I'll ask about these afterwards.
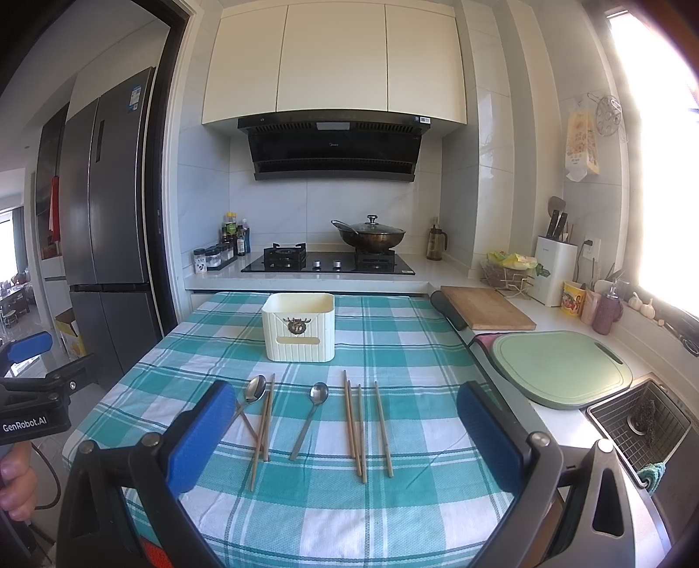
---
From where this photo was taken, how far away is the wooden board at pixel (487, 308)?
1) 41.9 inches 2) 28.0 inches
2
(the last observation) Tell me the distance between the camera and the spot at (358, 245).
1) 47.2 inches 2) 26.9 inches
1
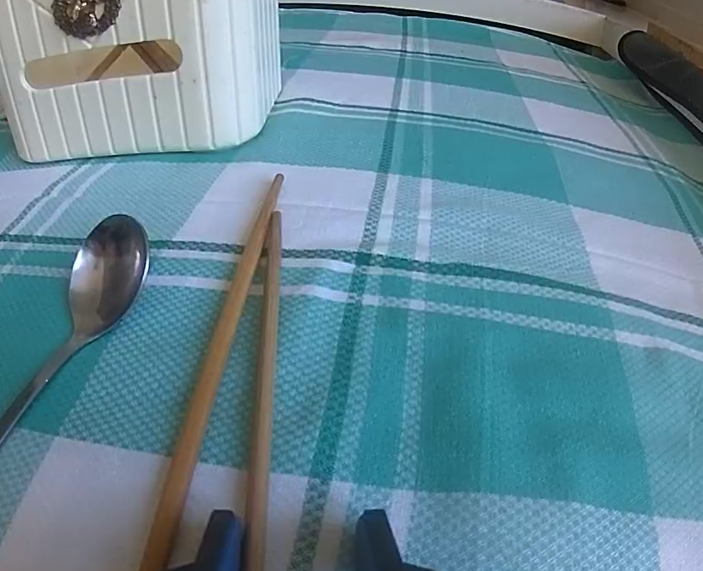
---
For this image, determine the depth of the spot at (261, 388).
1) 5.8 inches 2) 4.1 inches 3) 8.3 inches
1
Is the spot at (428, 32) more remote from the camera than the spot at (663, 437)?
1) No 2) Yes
2
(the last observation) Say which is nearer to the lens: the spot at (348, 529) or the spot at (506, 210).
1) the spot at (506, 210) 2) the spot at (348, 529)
2
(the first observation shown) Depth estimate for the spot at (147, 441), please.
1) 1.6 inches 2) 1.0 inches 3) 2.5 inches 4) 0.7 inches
3
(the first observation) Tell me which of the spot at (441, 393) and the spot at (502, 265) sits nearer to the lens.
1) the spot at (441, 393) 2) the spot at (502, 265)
1
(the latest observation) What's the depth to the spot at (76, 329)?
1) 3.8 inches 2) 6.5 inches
2
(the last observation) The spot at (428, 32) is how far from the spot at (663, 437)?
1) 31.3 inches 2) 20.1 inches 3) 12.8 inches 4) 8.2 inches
2
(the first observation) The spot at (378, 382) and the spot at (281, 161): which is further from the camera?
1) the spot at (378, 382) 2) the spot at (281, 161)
2
